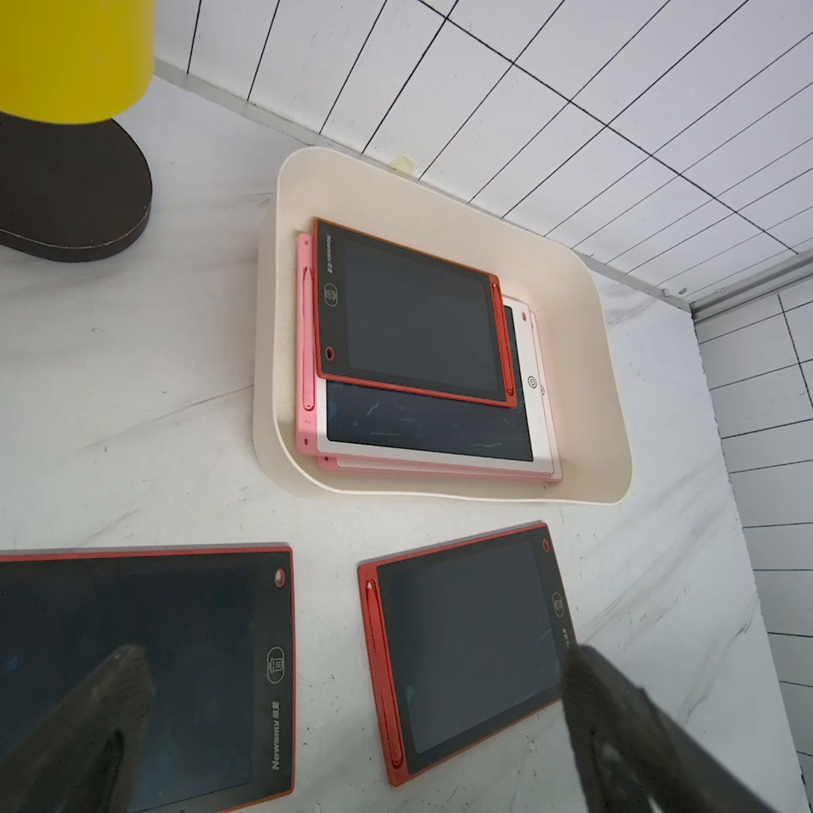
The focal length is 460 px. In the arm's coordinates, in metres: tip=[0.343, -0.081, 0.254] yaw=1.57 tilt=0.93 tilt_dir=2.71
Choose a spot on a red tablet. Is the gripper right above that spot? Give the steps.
Red tablet: pixel (469, 631)
Going straight down, the gripper lands at: (161, 613)
Gap right in the image ≈ 0.247 m
Gap up in the image ≈ -0.019 m
Image right, in the arm's axes = (cos(yaw), sin(yaw)) = (cos(1.57), sin(1.57)) = (0.001, 1.000)
Image up, in the arm's axes = (-sin(yaw), cos(yaw)) = (-1.000, 0.001)
Move = gap right × image right + gap up × image up = 0.247 × (0.001, 1.000) + (-0.019) × (-1.000, 0.001) = (0.019, 0.247) m
Goal = tip + move = (0.343, -0.081) + (0.019, 0.247) = (0.362, 0.166) m
Length of the move = √(0.019² + 0.247²) = 0.248 m
Lined up (within 0.02 m)? 0.248 ≥ 0.02, so no
